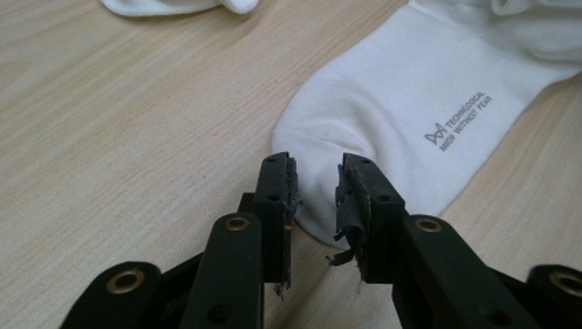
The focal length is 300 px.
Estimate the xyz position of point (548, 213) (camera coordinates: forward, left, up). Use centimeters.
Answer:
(12.1, -10.6, -2.0)

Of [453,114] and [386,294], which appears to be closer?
[386,294]

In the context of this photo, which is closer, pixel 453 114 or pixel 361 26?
pixel 453 114

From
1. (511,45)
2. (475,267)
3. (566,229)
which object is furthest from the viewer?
(511,45)

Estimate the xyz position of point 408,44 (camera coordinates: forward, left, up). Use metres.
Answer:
(0.153, -0.060, 0.062)

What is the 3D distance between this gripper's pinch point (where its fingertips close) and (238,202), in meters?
0.030

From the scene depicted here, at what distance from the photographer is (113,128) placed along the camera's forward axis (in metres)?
0.122

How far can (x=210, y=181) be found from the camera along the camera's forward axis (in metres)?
0.115

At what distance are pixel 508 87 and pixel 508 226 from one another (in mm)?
73

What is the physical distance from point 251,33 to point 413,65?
0.083 m

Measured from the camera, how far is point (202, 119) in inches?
4.99

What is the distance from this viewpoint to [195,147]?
4.76 inches

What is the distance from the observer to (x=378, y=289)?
0.338 feet

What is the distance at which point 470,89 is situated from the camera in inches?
5.70

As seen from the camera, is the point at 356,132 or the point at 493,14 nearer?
the point at 356,132

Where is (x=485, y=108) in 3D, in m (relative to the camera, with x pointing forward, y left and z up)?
(0.141, -0.092, 0.027)

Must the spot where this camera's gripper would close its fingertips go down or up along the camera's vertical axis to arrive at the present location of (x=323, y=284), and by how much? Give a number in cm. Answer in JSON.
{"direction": "down", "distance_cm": 3.4}

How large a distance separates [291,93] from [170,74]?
0.184ft

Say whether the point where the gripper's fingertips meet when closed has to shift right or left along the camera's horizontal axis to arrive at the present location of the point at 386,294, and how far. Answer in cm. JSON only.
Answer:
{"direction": "right", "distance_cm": 2.3}

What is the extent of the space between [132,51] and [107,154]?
0.180ft

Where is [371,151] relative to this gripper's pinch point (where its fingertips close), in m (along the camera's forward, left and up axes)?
(0.001, -0.021, 0.013)

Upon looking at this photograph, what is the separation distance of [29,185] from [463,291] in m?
0.138

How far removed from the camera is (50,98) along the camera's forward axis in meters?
0.125

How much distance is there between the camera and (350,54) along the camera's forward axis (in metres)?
0.148

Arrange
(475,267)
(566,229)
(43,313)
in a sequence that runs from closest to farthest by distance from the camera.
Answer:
1. (475,267)
2. (43,313)
3. (566,229)

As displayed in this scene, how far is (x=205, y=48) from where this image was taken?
5.69 inches

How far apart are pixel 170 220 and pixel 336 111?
0.076m
